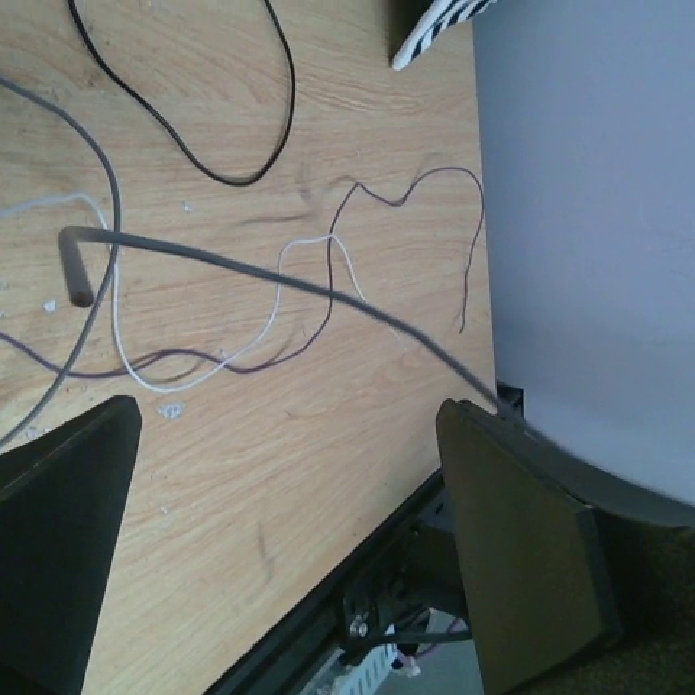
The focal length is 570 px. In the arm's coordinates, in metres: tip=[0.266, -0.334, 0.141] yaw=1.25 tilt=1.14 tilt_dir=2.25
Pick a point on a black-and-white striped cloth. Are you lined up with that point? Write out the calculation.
Black-and-white striped cloth: at (439, 22)
Where the gripper would land if it went straight down: (24, 389)
Offset right in the picture ≈ 0.295 m
Offset up in the picture ≈ 0.263 m
Picture right, in the arm's axes = (cos(yaw), sin(yaw)) = (cos(1.25), sin(1.25)) = (0.315, 0.949)
Picture up, in the arm's axes = (-sin(yaw), cos(yaw)) = (-0.949, 0.315)
Move = offset right · picture right + offset up · picture up = 0.295 · (0.315, 0.949) + 0.263 · (-0.949, 0.315) = (-0.157, 0.363) m
Target = tip + move = (0.266, -0.334) + (-0.157, 0.363) = (0.109, 0.029) m
Distance to move = √((-0.157)² + 0.363²) = 0.395 m
Lined up (within 0.02 m)? 0.395 ≥ 0.02, so no
